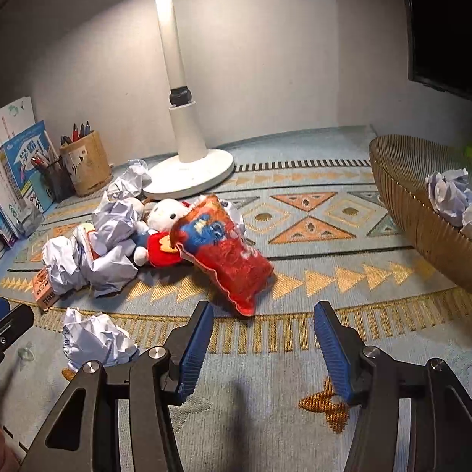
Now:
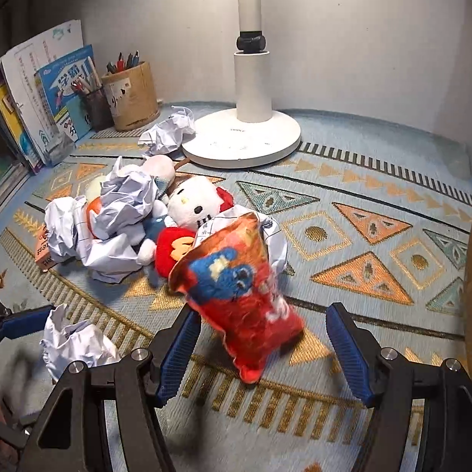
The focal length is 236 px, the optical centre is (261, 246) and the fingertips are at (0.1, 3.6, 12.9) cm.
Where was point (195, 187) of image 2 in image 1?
[166, 204]
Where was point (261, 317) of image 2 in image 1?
[238, 255]
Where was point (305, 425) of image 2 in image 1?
[306, 339]
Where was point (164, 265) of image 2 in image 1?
[157, 257]
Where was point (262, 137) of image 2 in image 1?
[204, 168]
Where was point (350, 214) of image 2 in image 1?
[285, 198]
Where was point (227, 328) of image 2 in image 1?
[216, 267]
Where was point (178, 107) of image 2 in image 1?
[134, 160]
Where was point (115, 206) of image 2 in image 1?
[110, 223]
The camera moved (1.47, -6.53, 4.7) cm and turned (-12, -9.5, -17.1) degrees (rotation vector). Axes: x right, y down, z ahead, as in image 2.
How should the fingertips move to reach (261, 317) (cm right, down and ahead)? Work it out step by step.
In image 1: (238, 255)
Lens distortion: small
Corrected for the turn = (238, 255) rotated by (12, 9.5, 17.1) degrees = (283, 204)
Shift in y = 204 - 317 = -113 px
Pixels from centre = 204 - 246 = -42 px
Depth = (focal length · move down - pixels from centre · move ahead) / shift = (236 · (-6.53) - (-42) · 4.7) / (-113) = (-1541.08 - (-197.4)) / (-113) = -1343.68 / (-113) = 11.9 cm
Right of the camera = (x - centre x) · depth / focal length = (261 - 261) · 11.9 / 236 = 0.0 cm
Down from the camera = (y - centre y) · depth / focal length = (317 - 246) · 11.9 / 236 = 3.6 cm
From the fingertips = (right, down, depth) - fingertips = (0.0, 3.6, 11.9) - (0.1, 3.6, 12.9) = (-0.1, 0.0, -1.0) cm
If I closed now, would that point be between the fingertips? yes
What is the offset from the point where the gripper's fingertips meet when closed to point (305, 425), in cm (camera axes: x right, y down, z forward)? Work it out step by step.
In image 1: (306, 339)
Lens distortion: too large to triangulate
Estimated depth ≈ 11.0 cm
Right of the camera ≈ 2.6 cm
Down from the camera ≈ 10.8 cm
From the fingertips = (right, down, depth) - fingertips = (2.6, 10.8, 11.0) - (0.1, 3.6, 12.9) = (2.5, 7.2, -1.9) cm
If I closed now, would that point be between the fingertips? no
